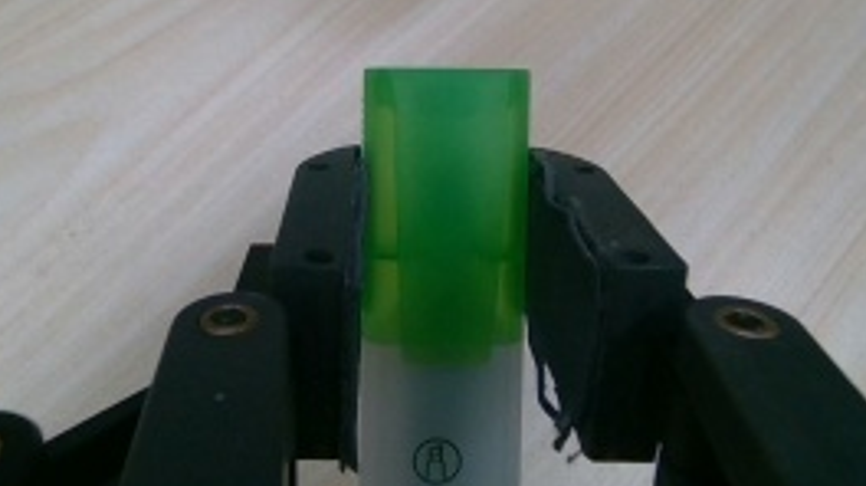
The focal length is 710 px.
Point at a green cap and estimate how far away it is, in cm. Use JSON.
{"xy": [444, 116], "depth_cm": 9.3}
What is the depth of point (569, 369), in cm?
8.2
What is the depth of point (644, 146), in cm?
19.4
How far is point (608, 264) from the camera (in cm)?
7.5
